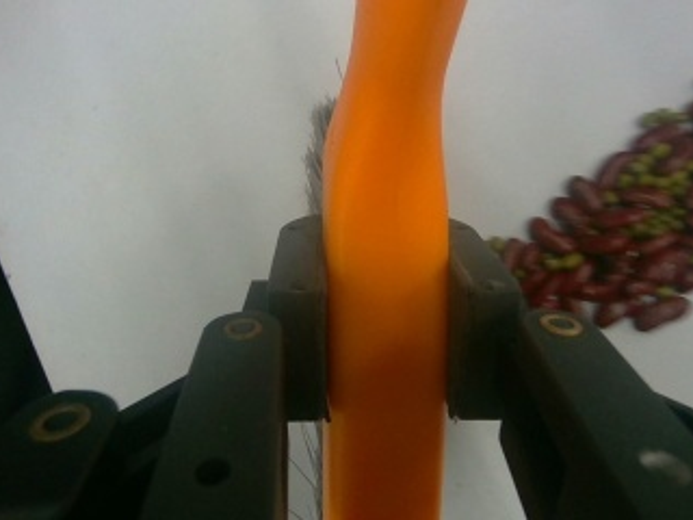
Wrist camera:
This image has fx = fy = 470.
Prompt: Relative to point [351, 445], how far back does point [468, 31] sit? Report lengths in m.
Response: 0.079 m, approximately.

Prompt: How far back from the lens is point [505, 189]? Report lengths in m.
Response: That's 0.165 m.

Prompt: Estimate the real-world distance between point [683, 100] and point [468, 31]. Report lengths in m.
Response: Somewhere around 0.075 m.

